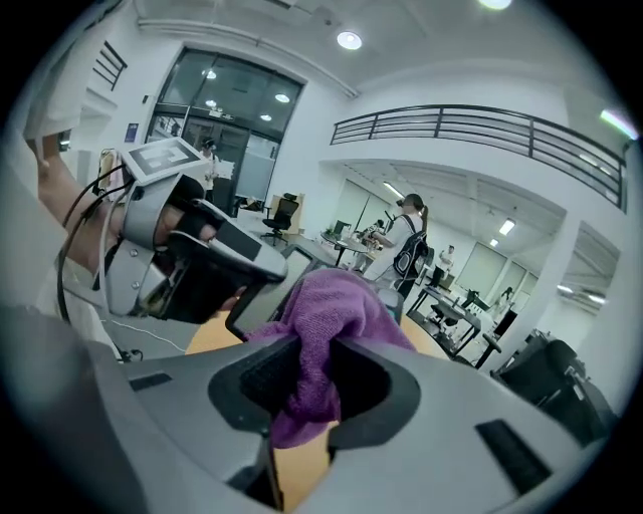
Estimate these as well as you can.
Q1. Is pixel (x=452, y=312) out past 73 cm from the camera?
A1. yes

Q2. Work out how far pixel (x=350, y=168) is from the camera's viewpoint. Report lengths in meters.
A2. Estimated at 4.503 m.

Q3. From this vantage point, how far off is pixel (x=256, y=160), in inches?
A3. It's 137.1 in away.

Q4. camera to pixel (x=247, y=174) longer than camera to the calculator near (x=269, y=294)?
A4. yes

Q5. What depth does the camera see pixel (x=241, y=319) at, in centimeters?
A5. Somewhere near 11.5 cm.

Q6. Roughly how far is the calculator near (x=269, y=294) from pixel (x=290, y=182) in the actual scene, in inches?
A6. Approximately 178.8 in.

